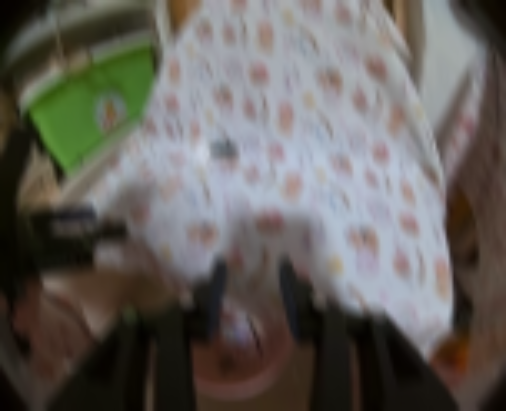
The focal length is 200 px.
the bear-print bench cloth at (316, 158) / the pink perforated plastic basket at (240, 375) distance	0.494 metres.
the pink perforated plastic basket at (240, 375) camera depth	0.336 metres.
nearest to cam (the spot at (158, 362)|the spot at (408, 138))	The spot at (158, 362).
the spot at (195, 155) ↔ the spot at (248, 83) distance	0.148 metres.
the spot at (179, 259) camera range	0.181 metres.
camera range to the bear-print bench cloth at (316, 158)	0.276 metres.
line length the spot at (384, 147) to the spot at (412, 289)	0.210 metres.
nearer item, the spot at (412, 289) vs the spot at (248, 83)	The spot at (412, 289).
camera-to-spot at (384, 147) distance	0.240 metres.
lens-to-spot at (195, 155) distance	0.317 metres.
